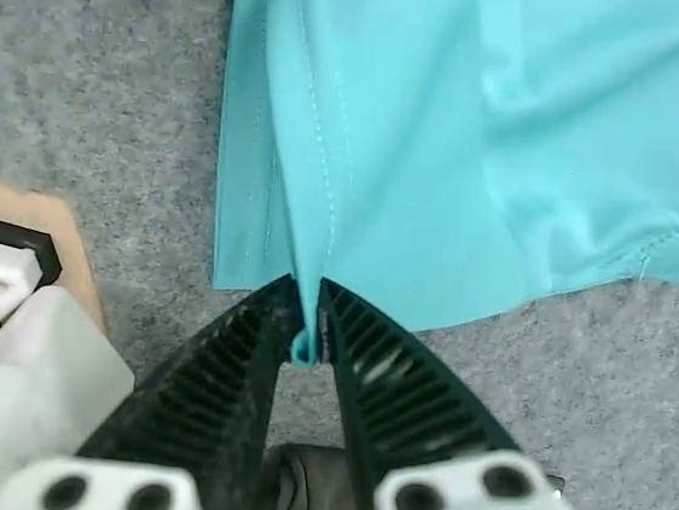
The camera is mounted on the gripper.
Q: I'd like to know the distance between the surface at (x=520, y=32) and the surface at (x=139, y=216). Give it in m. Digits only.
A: 0.14
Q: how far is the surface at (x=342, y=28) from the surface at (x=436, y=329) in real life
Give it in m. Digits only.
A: 0.12
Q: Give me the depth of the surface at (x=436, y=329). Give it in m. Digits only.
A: 0.22
